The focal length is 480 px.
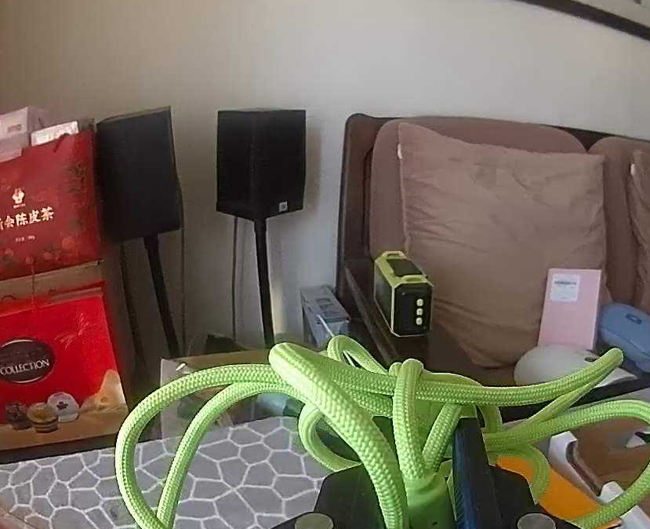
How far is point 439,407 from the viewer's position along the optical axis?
0.358 feet

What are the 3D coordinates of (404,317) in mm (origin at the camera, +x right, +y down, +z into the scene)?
(111, 75, 676)

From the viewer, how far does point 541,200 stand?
100.5 cm

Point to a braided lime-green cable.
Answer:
(349,401)

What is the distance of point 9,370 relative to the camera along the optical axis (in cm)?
64.5

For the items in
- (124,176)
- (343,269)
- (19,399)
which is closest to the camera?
(19,399)

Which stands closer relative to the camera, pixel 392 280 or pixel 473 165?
pixel 392 280

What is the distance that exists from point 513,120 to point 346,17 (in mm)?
549

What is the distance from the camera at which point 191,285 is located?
1.182 m

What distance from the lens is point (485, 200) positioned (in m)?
0.979

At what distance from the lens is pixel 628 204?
1.125m

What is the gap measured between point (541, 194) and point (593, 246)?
0.182 meters

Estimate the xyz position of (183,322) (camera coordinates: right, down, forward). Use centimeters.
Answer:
(-33.9, 13.1, 111.5)

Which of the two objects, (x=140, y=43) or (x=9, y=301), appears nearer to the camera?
(x=9, y=301)

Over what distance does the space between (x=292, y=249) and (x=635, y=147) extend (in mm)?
1000

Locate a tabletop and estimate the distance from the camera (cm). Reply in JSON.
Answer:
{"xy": [114, 495], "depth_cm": 35.3}

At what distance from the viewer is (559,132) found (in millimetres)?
1155

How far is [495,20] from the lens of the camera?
1183 mm

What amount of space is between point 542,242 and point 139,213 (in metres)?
0.825
